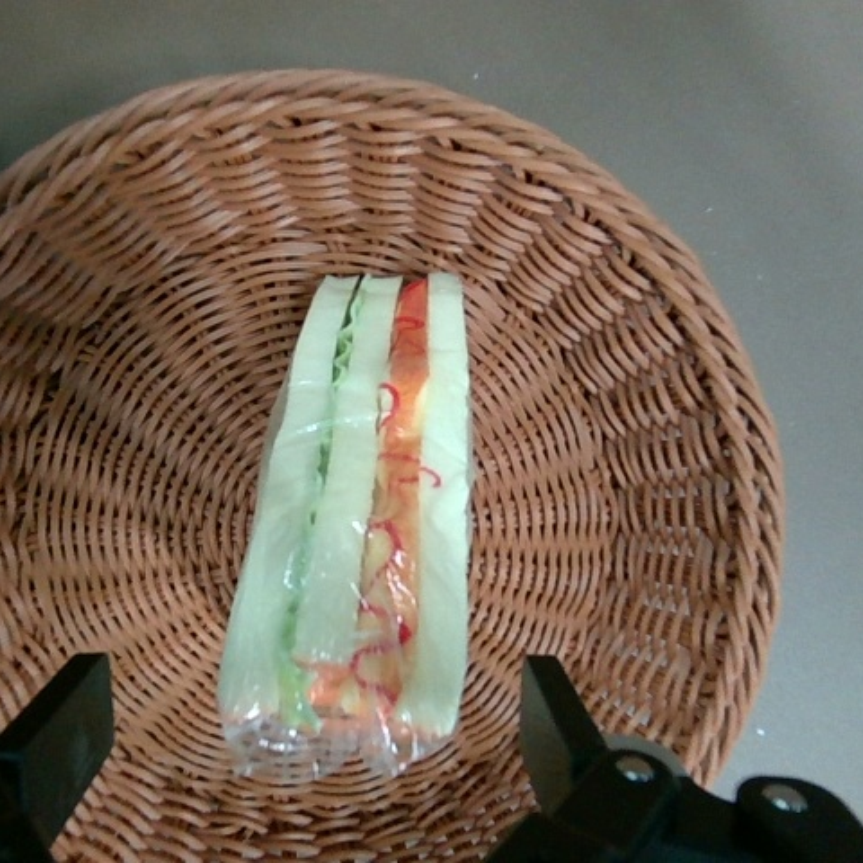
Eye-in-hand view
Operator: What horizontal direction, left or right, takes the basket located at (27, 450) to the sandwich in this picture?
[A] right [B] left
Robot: [A] right
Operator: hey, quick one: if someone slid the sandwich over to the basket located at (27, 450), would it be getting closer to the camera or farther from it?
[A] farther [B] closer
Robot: [A] farther
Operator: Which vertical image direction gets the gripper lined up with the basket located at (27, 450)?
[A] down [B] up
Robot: [B] up
